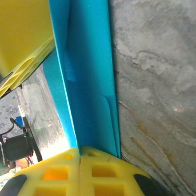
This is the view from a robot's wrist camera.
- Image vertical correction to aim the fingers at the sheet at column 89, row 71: up
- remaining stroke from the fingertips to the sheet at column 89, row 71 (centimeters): 0.7
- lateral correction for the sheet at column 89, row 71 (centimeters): right 0.4
